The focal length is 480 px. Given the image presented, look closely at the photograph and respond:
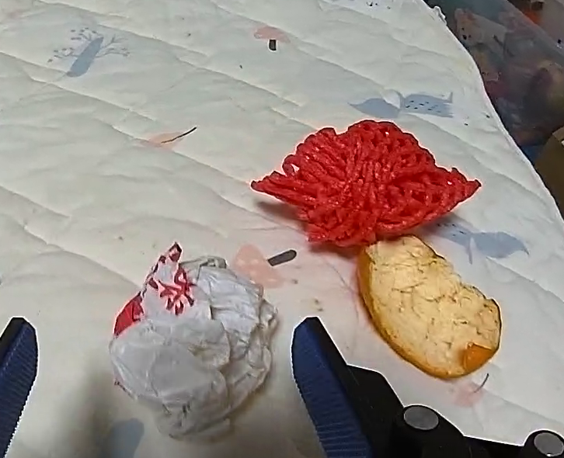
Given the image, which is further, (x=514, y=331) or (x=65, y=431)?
(x=514, y=331)

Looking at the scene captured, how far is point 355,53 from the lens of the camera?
1.127 ft

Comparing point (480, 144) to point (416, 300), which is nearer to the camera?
point (416, 300)

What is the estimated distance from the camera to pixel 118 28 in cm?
30.2

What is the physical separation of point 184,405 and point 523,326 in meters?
0.184

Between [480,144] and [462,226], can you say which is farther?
[480,144]

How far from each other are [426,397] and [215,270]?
0.110 m

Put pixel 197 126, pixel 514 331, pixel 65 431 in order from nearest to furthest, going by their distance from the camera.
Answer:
1. pixel 65 431
2. pixel 514 331
3. pixel 197 126

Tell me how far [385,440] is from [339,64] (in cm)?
29.6

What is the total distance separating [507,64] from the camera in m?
0.847

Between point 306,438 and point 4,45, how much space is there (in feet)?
0.984

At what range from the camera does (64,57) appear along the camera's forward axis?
27.1 cm

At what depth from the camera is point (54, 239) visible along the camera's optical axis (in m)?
0.191

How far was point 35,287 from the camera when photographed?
0.175 m

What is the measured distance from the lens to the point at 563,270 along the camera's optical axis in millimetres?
261

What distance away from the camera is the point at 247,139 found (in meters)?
0.260

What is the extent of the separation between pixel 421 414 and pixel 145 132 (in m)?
0.209

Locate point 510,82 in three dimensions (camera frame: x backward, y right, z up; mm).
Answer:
(-859, 476, 277)

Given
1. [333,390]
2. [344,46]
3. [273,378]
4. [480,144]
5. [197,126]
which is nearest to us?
[333,390]

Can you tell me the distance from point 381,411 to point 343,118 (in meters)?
0.231

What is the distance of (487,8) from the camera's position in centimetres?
84.0

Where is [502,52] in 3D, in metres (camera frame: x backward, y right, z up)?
(-0.847, 0.463, 0.336)

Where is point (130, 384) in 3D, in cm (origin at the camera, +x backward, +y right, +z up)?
(-13.2, -4.3, -4.7)
